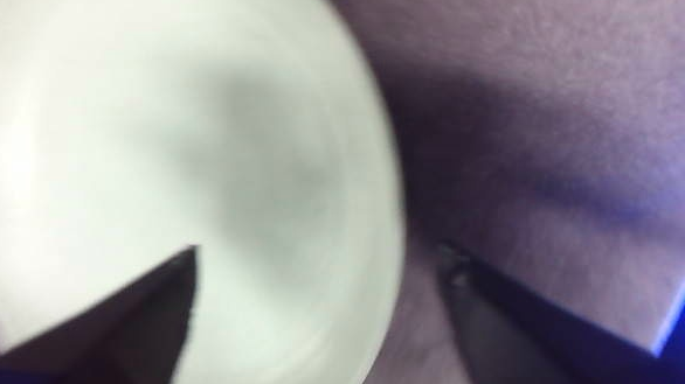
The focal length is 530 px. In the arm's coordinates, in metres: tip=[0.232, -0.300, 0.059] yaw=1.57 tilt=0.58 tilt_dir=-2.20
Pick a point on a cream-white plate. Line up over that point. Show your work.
Cream-white plate: pixel (161, 93)
Spot straight below the gripper: (377, 235)
Gap right in the picture ≈ -0.088 m
Gap up in the picture ≈ 0.048 m
Picture right, in the arm's axes = (cos(yaw), sin(yaw)) = (cos(1.57), sin(1.57)) = (0.001, 1.000)
Picture up, in the arm's axes = (-sin(yaw), cos(yaw)) = (-1.000, 0.001)
Move = gap right × picture right + gap up × picture up = -0.088 × (0.001, 1.000) + 0.048 × (-1.000, 0.001) = (-0.048, -0.088) m
Target = tip + move = (0.232, -0.300) + (-0.048, -0.088) = (0.184, -0.388) m
Distance to move = √((-0.048)² + (-0.088)²) = 0.100 m
Lined up before moving (within 0.02 m)? 0.100 ≥ 0.02, so no
